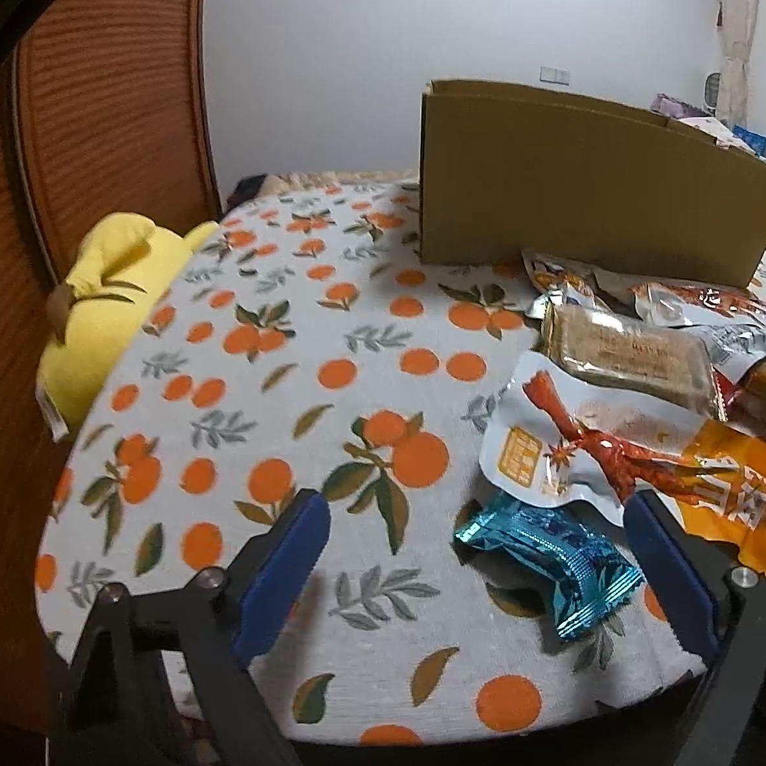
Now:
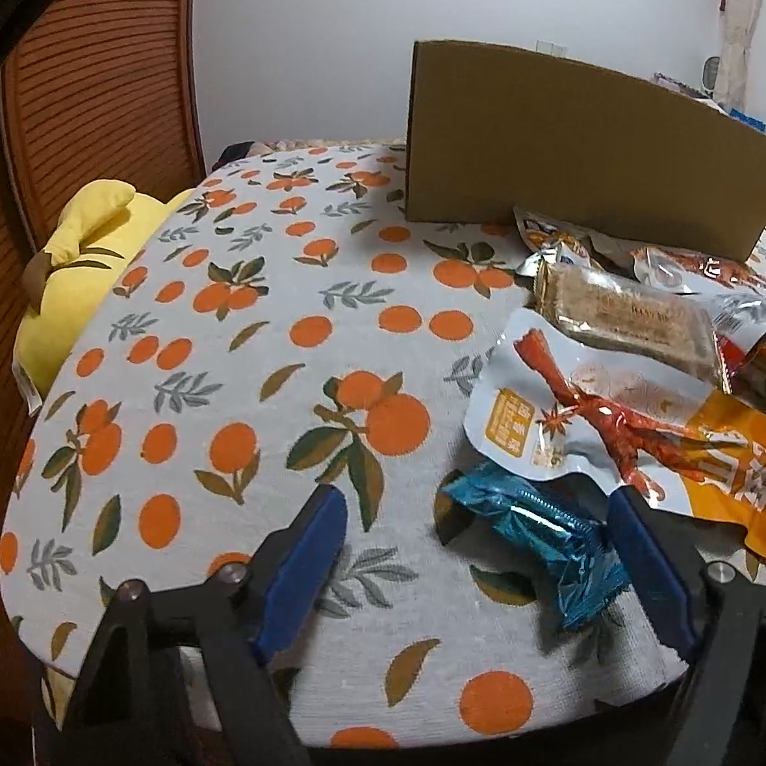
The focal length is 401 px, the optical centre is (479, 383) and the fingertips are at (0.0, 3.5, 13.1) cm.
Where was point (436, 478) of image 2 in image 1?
[455, 507]
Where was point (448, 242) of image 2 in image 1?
[461, 284]
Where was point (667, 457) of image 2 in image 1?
[663, 484]
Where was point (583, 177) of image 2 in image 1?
[587, 217]
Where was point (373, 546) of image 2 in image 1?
[400, 567]
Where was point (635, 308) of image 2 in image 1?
[636, 346]
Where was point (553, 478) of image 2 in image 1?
[559, 505]
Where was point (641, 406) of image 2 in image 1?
[639, 438]
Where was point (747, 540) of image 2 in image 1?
[741, 557]
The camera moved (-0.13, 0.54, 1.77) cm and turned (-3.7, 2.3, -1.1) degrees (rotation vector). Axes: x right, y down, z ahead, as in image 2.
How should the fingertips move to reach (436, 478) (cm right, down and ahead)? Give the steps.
Match in image 1: (455, 507)
Lens distortion: small
Without the rotation = (455, 507) rotated by (3.7, -2.3, 1.1) degrees = (437, 479)
Shift in x = 437 - 436 = 1 px, too small to triangulate
Depth by eye ≈ 13.4 cm
Right of the camera = (x - centre x) * depth / focal length = (436 - 479) * 13.4 / 401 = -1.4 cm
Down from the camera = (y - centre y) * depth / focal length = (478 - 383) * 13.4 / 401 = 3.2 cm
From the fingertips = (right, down, depth) - fingertips = (-1.4, 3.2, 13.4) - (0.0, 3.5, 13.1) = (-1.4, -0.3, 0.3) cm
Between the fingers? yes
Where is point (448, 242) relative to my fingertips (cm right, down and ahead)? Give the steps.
Match in image 1: (461, 284)
Lens distortion: too large to triangulate
Depth by eye ≈ 23.9 cm
Right of the camera ≈ -1.9 cm
Down from the camera ≈ -8.9 cm
From the fingertips = (right, down, depth) - fingertips = (-1.9, -8.9, 23.9) - (0.0, 3.5, 13.1) = (-1.9, -12.4, 10.8) cm
Between the fingers? no
